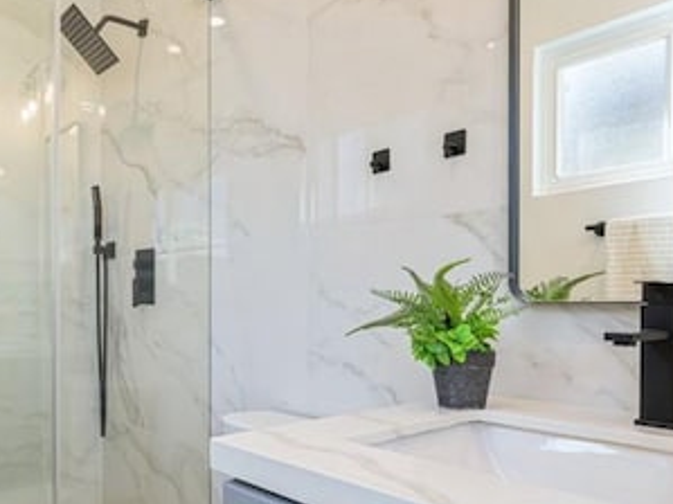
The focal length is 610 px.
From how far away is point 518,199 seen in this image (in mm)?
1213

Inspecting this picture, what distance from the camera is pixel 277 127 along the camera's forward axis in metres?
1.68

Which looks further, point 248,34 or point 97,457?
point 97,457

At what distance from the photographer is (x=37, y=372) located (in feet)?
5.65

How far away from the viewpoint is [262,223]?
1699 mm

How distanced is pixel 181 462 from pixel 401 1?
1.46 metres

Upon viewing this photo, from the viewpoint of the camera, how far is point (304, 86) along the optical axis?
1.63 m

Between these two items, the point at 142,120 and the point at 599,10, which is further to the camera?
the point at 142,120

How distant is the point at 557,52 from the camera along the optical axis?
121 cm

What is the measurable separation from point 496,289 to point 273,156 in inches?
30.2

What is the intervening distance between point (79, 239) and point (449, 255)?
1438mm

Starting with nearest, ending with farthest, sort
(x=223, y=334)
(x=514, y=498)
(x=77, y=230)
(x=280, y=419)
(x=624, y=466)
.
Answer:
(x=514, y=498) → (x=624, y=466) → (x=280, y=419) → (x=223, y=334) → (x=77, y=230)

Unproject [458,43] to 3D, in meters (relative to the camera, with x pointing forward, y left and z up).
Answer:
(1.33, -0.24, 0.42)

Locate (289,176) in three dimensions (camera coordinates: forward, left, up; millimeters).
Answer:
(1639, 136, 193)

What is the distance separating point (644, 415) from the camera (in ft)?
3.08

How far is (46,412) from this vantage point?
1722 mm

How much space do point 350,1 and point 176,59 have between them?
75 cm

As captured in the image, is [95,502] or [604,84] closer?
[604,84]

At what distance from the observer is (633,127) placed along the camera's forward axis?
3.65 feet

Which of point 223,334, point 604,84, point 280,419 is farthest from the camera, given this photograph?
point 223,334

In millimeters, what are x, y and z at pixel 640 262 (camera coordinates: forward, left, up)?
(1072, -493, -24)

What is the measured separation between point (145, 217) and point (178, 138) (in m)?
0.31

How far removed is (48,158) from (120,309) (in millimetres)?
580
